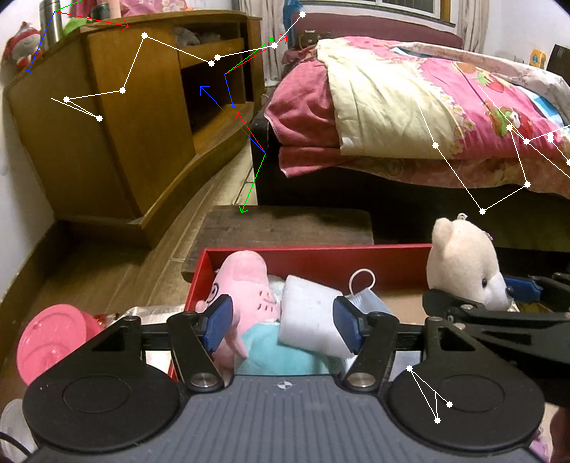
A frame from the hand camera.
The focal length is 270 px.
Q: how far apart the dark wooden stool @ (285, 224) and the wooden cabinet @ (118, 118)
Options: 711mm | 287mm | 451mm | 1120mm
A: 451mm
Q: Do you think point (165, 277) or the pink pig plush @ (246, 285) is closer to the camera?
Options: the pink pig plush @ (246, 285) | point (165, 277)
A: the pink pig plush @ (246, 285)
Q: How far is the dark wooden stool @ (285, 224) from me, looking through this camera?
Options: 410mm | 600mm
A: 410mm
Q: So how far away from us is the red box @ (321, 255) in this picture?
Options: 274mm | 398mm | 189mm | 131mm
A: 274mm
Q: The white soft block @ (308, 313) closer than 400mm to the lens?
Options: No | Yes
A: Yes
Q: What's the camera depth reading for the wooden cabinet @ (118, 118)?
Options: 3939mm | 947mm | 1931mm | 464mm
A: 464mm
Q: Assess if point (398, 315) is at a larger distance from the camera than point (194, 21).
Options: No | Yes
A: No
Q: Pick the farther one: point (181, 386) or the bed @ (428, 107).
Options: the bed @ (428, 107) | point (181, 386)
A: the bed @ (428, 107)
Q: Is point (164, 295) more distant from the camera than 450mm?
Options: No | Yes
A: Yes
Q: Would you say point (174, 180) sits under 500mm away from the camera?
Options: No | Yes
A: No
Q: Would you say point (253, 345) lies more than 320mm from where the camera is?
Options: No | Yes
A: No
